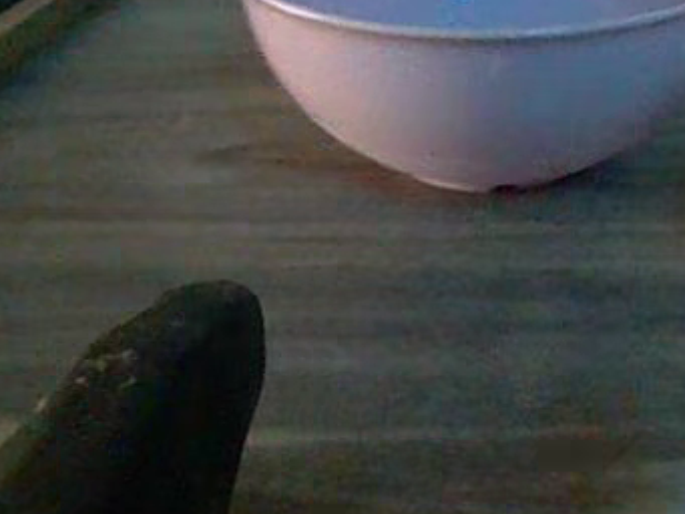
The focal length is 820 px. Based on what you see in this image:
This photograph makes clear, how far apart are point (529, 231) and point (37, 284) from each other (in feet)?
0.42

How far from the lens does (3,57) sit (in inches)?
12.65

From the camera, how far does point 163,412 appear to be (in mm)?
72

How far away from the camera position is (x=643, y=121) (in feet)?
0.64

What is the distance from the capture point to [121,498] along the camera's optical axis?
0.212 feet

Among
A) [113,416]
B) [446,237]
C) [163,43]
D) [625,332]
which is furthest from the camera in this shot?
[163,43]

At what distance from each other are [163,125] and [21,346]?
0.11m

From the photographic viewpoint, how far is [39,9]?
341 mm

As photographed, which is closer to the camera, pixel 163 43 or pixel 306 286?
pixel 306 286

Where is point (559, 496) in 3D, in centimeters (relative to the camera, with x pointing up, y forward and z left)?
(-4.5, 15.0, -4.1)

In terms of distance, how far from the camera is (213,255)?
8.69 inches

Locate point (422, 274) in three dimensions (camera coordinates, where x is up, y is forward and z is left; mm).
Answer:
(-4, 206, -21)

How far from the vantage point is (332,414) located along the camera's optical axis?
0.564 ft

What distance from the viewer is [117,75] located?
1.047 ft

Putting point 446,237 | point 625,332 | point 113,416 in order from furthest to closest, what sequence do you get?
point 446,237, point 625,332, point 113,416

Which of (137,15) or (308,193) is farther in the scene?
(137,15)

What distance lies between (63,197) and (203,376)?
0.609 ft

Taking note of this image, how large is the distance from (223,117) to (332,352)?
12.4cm

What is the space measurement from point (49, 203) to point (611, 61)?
164 millimetres

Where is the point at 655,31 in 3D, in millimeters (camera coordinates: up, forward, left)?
(48, 168, -66)

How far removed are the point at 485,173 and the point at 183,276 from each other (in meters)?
0.08

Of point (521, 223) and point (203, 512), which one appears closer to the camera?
point (203, 512)

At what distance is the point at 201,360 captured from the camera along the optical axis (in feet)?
0.27
